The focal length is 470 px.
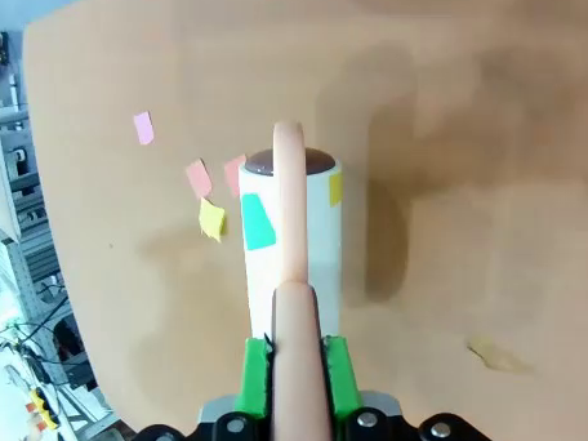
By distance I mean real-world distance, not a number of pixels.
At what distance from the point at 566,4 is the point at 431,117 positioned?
0.082m

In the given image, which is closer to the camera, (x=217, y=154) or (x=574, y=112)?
(x=574, y=112)

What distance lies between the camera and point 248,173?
7.08 inches

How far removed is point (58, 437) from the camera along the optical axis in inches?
67.82

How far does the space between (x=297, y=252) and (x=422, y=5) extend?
12.5cm

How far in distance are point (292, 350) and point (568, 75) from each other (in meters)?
0.150

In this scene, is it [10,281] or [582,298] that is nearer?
[582,298]

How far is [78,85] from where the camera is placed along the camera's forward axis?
0.421 meters

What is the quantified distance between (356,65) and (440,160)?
2.48 inches

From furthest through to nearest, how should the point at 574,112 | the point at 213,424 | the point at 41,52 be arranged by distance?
the point at 41,52, the point at 574,112, the point at 213,424

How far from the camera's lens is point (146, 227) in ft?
1.328

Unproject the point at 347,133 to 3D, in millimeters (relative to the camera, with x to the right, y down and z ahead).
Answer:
(28, -45, 239)

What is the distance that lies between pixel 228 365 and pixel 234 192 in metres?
0.160

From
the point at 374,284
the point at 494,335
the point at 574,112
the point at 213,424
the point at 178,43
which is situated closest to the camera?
the point at 213,424

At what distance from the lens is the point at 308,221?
0.588 feet

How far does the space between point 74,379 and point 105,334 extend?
131.1 cm

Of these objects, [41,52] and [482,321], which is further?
[41,52]

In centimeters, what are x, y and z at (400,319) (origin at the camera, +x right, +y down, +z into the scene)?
(5.9, 5.4, 25.1)

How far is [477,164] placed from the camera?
0.198 metres

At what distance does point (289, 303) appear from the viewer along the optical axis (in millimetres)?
153

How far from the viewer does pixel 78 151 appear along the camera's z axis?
459 mm

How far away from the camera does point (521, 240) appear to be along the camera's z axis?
0.193 metres

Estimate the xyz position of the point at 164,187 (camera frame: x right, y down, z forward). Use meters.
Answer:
(-0.104, -0.027, 0.366)
